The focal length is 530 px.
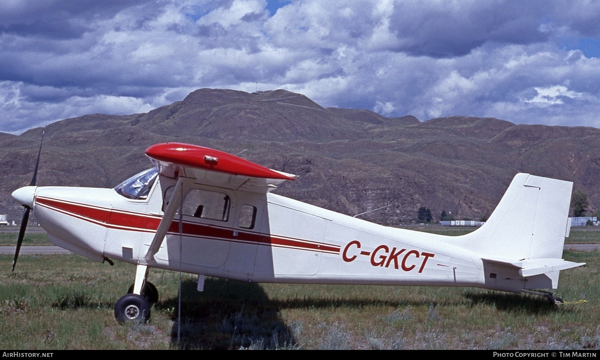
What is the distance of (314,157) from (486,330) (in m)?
57.5

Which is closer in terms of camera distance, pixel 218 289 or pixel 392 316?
pixel 392 316

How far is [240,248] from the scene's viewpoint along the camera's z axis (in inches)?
328

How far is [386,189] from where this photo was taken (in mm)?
60688

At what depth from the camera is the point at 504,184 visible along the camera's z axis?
74500mm

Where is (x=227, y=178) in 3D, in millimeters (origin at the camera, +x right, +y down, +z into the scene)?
(-1041, -19, 7648)

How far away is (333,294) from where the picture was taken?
10.2 meters

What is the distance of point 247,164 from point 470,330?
167 inches

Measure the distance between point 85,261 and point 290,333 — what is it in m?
11.1

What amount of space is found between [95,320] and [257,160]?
5266cm

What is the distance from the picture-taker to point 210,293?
10.3 m

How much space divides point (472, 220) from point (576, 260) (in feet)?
146

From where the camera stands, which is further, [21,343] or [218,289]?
[218,289]

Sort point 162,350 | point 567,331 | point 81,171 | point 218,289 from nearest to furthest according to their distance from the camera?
1. point 162,350
2. point 567,331
3. point 218,289
4. point 81,171

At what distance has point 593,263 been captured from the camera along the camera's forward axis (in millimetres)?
16438

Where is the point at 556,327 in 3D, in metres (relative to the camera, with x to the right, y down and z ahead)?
(3.82, 2.20, 7.96)

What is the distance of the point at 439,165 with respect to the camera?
7394 cm

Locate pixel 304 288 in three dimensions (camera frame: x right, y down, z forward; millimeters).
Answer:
(84, 2241, 11008)

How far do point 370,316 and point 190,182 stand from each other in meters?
3.66

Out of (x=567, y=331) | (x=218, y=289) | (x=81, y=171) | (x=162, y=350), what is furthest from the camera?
(x=81, y=171)

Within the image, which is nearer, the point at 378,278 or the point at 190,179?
the point at 190,179

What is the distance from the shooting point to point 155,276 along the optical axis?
12695mm

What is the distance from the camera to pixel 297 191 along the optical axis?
54.2 meters
